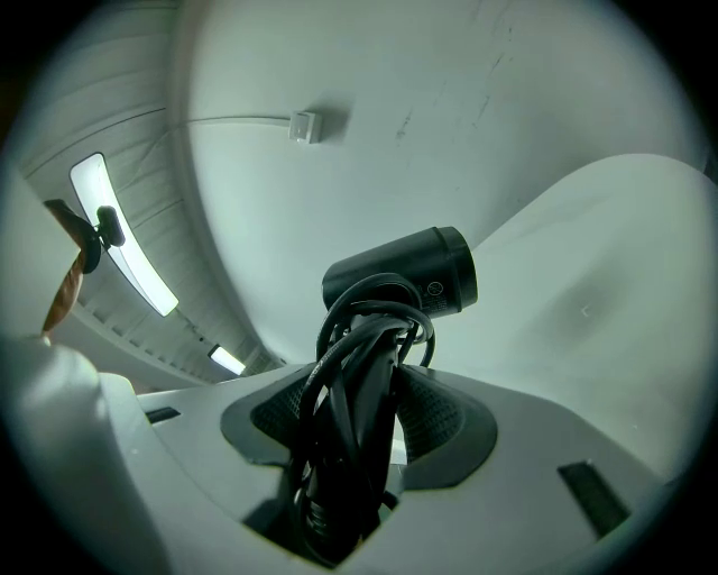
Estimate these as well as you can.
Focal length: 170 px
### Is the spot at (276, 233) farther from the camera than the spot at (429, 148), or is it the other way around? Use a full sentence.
Out of the spot at (276, 233) and the spot at (429, 148), the one further from the camera is the spot at (276, 233).

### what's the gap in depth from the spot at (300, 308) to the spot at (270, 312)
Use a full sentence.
Taking the spot at (300, 308) as the reference, the spot at (270, 312) is farther away by 35.3 centimetres.

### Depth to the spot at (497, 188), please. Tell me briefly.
The spot at (497, 188) sits 32.9 centimetres from the camera.

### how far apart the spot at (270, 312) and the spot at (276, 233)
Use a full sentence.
Measured point to point, the spot at (270, 312) and the spot at (276, 233) are 104.4 centimetres apart.

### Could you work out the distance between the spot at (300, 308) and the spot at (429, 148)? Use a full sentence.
Going straight from the spot at (300, 308) to the spot at (429, 148) covers 115.2 centimetres.

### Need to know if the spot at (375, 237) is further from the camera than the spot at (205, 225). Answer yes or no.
no

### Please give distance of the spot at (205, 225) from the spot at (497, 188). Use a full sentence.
The Euclidean distance from the spot at (205, 225) to the spot at (497, 188) measures 169.0 centimetres.

